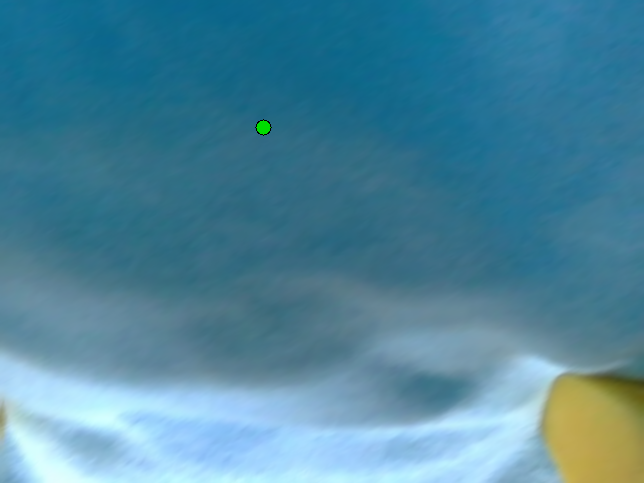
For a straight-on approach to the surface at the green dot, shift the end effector 0.002 m to the left and 0.049 m up.
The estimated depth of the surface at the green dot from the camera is 0.066 m.
